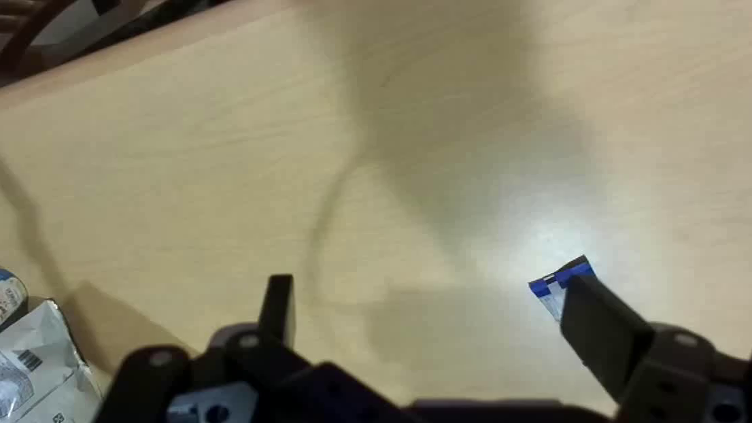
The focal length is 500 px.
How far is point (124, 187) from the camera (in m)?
0.655
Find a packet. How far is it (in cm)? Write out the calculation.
Location: (550, 292)
Edge pixels: (543, 303), (589, 263)
Size in pixels = sqrt((589 - 543)**2 + (303 - 263)**2) = 61 px
Physical size ~ 7.1 cm
Depth = focal length * physical size / size in pixels = 500 * 7.1 / 61 = 58.2 cm
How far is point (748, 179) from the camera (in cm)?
50.5
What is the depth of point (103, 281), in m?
0.745
